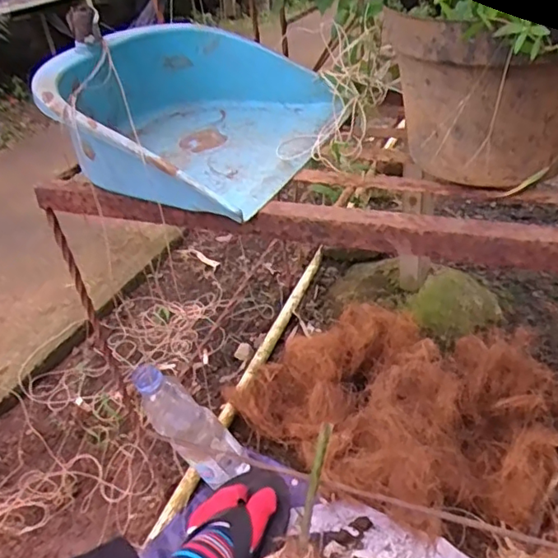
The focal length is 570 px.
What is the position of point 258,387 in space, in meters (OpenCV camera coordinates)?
(-0.032, 0.166, 0.874)

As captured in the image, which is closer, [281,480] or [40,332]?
[281,480]

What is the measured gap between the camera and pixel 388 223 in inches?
16.16

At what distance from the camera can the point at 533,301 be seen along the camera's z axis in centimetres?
104.9

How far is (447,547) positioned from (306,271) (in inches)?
23.66

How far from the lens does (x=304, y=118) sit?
1.934 feet

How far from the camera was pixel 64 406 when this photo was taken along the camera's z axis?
3.164 feet

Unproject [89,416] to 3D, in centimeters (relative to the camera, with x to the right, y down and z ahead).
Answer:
(-31.0, 22.5, 93.3)

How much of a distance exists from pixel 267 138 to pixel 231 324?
0.582 m

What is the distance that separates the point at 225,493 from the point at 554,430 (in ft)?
1.425

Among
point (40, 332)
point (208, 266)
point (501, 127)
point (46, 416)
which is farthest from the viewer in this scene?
point (208, 266)

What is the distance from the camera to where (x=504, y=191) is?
1.403 ft

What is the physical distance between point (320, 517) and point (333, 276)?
1.683 feet

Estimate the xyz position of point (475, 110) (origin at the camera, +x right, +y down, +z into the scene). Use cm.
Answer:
(13.5, -11.6, 39.4)

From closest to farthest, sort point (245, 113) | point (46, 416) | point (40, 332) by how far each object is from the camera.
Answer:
point (245, 113)
point (46, 416)
point (40, 332)

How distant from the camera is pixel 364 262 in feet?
3.796

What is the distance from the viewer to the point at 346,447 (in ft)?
2.587

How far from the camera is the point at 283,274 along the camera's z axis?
118.2 centimetres

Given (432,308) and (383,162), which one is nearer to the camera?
(383,162)

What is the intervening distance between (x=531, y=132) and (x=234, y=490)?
0.558 metres

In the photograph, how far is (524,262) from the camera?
0.384 meters

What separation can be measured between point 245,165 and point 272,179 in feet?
0.130

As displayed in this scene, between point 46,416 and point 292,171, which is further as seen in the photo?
point 46,416
